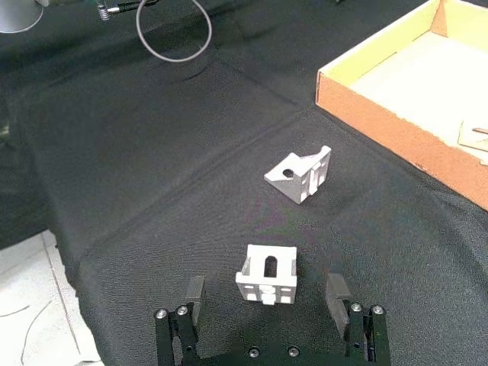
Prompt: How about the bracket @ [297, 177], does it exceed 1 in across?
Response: yes

